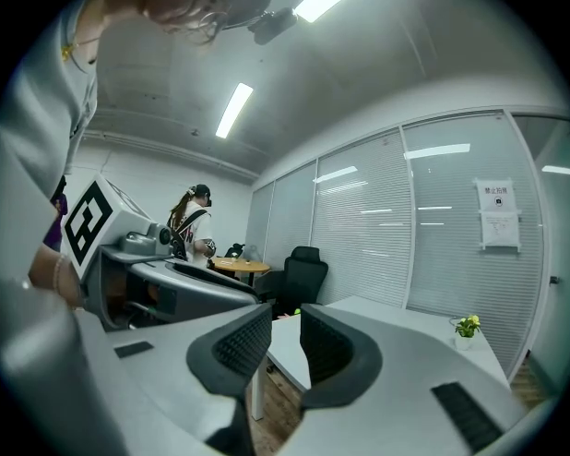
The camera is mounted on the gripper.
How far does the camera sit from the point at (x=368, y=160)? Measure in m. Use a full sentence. Relative to the camera, the point at (x=368, y=160) sits at a depth of 1.204 meters.
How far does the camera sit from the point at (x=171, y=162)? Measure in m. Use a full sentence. Relative to the camera, the point at (x=171, y=162) sits at a depth of 2.357 meters.
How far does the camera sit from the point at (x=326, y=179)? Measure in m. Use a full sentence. Relative to the camera, the point at (x=326, y=179) sits at a depth of 1.626 meters.
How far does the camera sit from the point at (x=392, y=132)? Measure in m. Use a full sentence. Relative to the camera, the point at (x=392, y=132) sits at a depth of 1.004 meters.
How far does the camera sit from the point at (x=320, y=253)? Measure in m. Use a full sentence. Relative to the camera, the point at (x=320, y=253) sits at a depth of 1.516 meters.
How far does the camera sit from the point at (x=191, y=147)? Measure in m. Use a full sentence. Relative to the camera, the point at (x=191, y=147) sits at a depth of 2.608 meters.
